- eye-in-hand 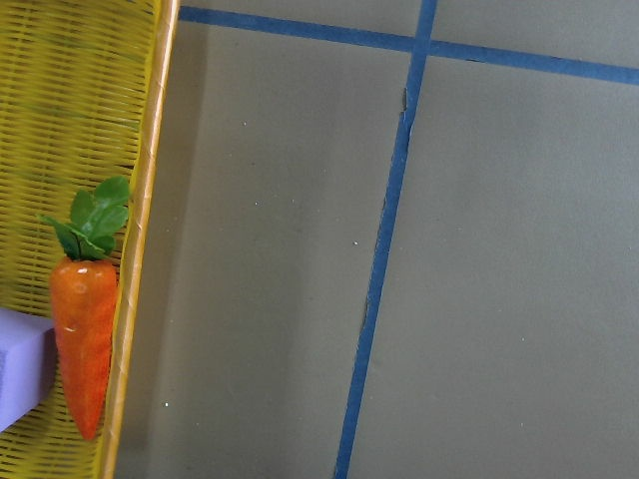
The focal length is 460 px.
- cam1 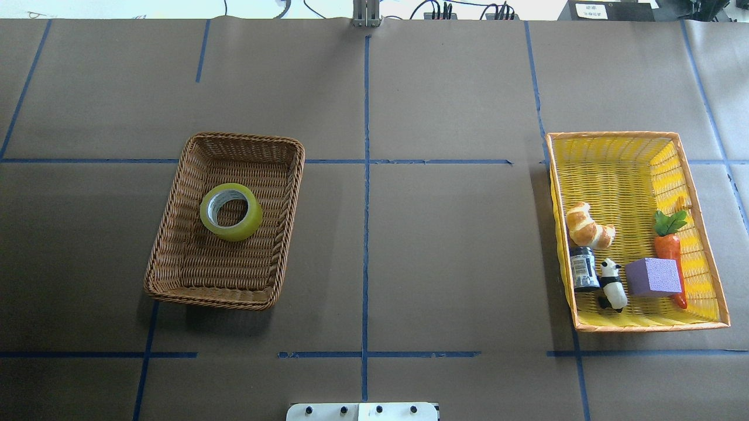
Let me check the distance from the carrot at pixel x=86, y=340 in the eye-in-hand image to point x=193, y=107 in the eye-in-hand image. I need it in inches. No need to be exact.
roughly 7 inches
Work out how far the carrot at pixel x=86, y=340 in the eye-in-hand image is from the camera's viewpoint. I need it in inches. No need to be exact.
roughly 12 inches
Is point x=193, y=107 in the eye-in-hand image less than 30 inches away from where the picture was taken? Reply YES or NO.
YES
